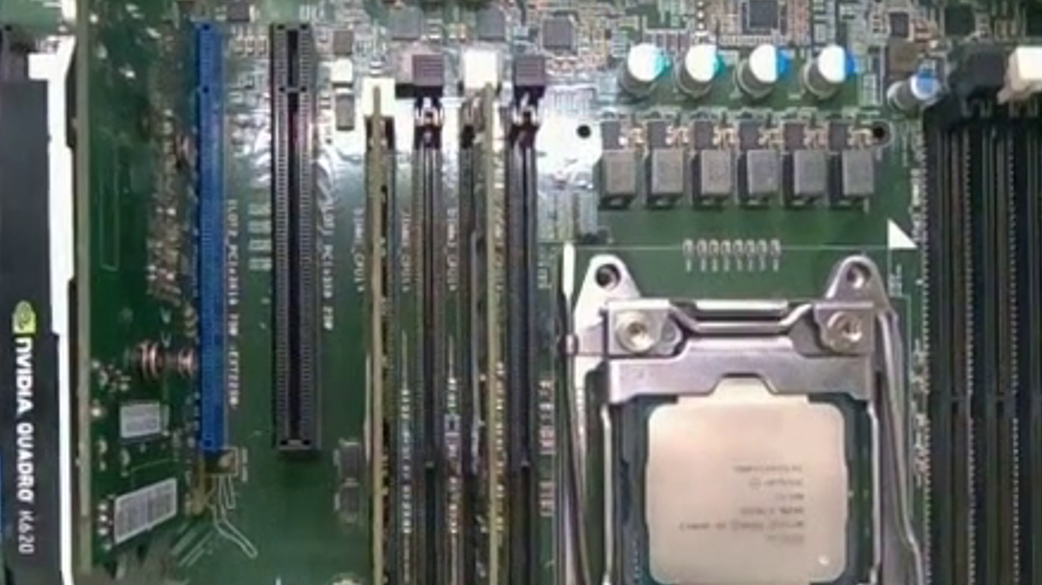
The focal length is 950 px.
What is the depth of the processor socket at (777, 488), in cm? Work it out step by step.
Real span ~ 7.6 cm
Edges: (560, 488), (909, 488)
Apparent span = 909 - 560 = 349 px
Distance from the camera = focal length * real span / apparent span = 950 * 7.6 / 349 = 20.7 cm
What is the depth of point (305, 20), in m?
0.206
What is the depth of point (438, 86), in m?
0.188
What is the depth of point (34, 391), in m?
0.135
